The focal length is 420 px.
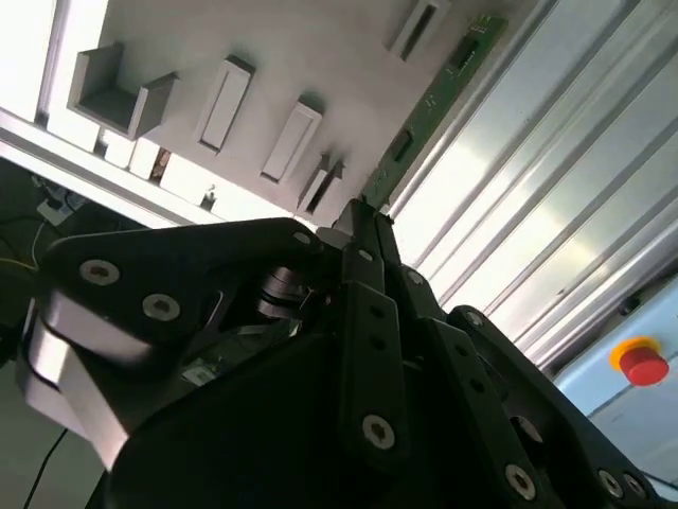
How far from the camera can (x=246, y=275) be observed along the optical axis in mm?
102

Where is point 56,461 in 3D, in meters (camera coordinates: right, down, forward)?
(-0.903, 0.677, 1.335)

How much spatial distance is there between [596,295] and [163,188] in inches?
13.64

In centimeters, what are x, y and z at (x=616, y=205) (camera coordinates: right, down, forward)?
(19.8, -3.3, 29.6)

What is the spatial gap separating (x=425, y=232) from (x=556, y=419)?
22.5 cm

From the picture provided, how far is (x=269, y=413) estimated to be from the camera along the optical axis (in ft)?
0.224

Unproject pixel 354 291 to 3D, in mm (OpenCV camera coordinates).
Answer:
(4, 9, 100)

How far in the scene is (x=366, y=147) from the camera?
0.273 metres

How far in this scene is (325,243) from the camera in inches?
5.30

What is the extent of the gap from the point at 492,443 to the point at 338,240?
8.4 centimetres

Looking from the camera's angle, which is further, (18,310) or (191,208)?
(18,310)

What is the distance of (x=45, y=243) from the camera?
1.297 m

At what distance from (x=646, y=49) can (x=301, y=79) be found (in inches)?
8.03

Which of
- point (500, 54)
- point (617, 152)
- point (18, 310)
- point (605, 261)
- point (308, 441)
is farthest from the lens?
point (18, 310)

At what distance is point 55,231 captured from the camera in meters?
1.271

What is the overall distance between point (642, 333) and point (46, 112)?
454mm

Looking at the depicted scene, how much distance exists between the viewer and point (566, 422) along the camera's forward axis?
9.3 centimetres

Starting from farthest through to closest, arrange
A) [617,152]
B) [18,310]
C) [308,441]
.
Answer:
[18,310], [617,152], [308,441]

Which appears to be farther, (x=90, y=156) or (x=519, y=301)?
(x=519, y=301)

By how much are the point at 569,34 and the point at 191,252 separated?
10.14 inches

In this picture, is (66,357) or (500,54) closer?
(66,357)

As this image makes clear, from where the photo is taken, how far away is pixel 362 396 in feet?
0.231

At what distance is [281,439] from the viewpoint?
65mm
